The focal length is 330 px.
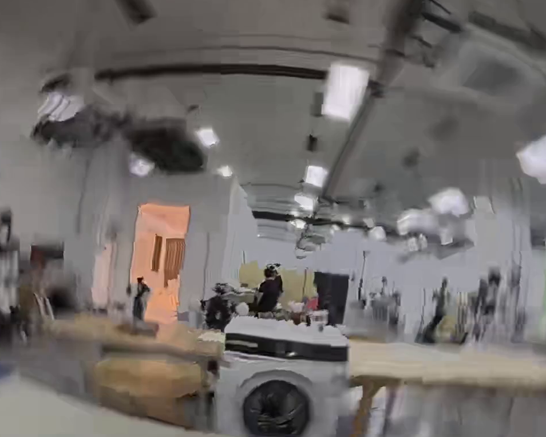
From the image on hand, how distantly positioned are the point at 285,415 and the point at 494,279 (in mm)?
3665

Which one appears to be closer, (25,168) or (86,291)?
(25,168)

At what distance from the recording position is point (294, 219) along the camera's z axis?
318.04 inches

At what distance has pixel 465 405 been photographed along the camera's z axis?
2759mm

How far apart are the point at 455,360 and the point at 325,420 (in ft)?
3.189

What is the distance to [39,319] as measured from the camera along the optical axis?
385.4 centimetres

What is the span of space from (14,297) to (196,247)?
3.760 metres

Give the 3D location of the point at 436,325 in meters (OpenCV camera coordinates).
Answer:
(3.376, 2.045, 5.834)

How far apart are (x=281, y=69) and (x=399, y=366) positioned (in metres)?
3.754

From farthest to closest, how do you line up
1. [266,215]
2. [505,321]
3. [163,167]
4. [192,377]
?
1. [266,215]
2. [163,167]
3. [505,321]
4. [192,377]

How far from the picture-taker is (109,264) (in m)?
6.027

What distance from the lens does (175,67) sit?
3952 millimetres

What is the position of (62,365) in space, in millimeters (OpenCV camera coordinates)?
(-2130, 1349, 2567)

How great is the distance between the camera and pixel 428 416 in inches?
97.20

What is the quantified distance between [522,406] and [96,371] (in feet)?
14.255

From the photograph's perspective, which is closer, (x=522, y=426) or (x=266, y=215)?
(x=522, y=426)

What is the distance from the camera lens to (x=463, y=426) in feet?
7.167

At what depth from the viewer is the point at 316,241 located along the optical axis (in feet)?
25.939

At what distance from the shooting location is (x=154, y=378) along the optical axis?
1648mm

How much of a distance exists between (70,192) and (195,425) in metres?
5.777

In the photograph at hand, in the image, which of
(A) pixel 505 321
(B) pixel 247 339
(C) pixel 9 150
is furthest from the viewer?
(C) pixel 9 150

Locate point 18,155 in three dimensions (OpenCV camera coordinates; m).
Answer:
(-4.135, -1.270, 4.303)

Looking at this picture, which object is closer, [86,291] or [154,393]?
[154,393]
